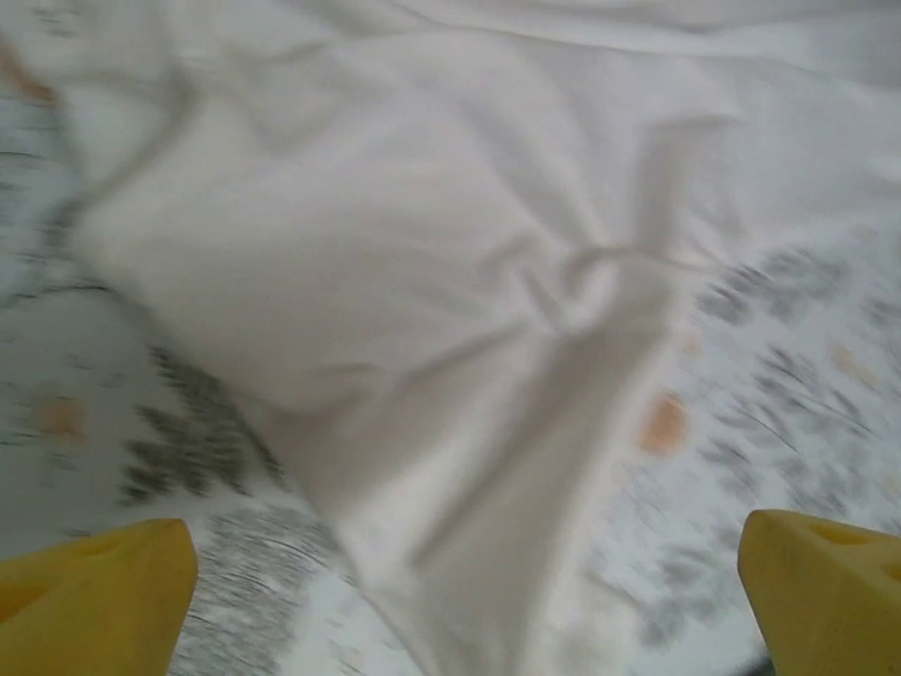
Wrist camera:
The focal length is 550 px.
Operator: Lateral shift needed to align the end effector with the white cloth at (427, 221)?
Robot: left by 14 mm
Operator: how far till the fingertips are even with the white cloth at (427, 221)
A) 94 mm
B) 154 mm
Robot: B)
